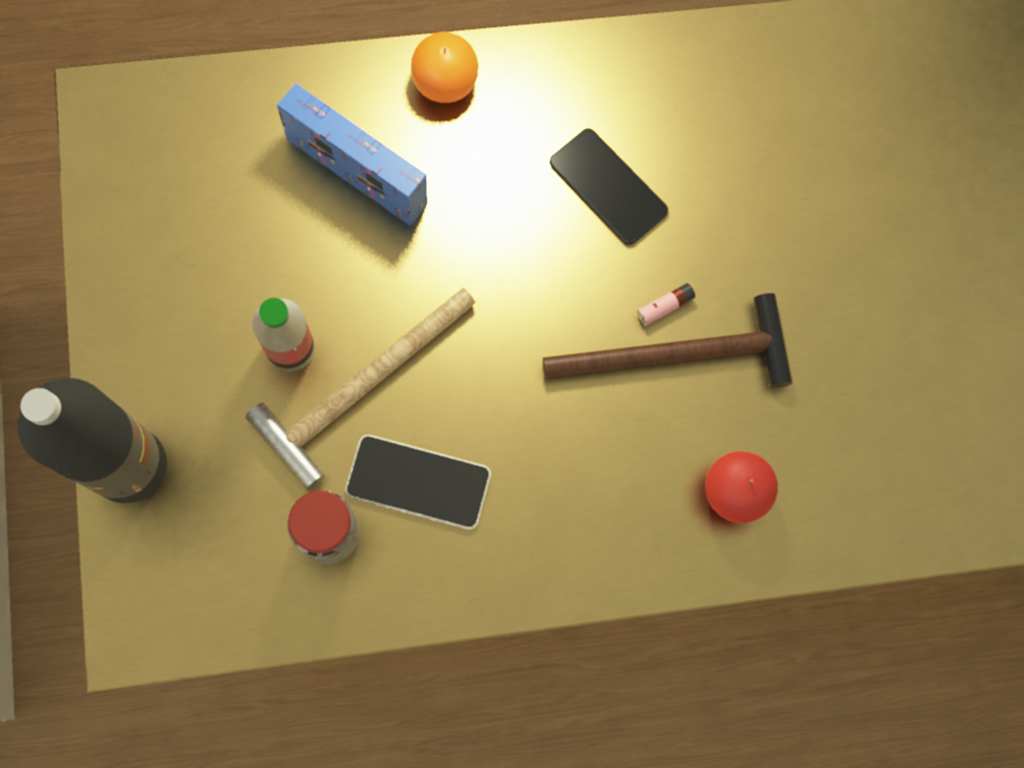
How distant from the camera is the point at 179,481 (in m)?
1.362

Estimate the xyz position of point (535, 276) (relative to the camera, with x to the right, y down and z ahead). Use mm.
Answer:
(28, -129, 1444)

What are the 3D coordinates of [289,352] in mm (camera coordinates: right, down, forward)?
(-245, -35, 1323)

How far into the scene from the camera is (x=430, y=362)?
141.2 cm

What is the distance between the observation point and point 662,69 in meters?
1.518

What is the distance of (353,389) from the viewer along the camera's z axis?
4.504 feet

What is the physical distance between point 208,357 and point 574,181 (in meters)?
0.486

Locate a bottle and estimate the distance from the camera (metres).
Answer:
[284, 334], 1.287 metres

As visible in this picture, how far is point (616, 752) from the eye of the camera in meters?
1.923

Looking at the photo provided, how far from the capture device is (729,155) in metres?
1.496

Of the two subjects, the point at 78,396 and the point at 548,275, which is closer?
the point at 78,396

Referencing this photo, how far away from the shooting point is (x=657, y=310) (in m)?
1.421

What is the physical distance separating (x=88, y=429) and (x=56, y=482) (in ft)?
3.080

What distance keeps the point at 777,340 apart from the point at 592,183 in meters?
0.294

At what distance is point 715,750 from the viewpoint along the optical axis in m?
1.933

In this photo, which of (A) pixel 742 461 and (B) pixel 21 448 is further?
(B) pixel 21 448

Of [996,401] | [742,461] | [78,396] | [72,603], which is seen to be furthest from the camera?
[72,603]

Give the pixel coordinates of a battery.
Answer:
(666, 304)

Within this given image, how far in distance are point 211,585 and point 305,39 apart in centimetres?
120.3
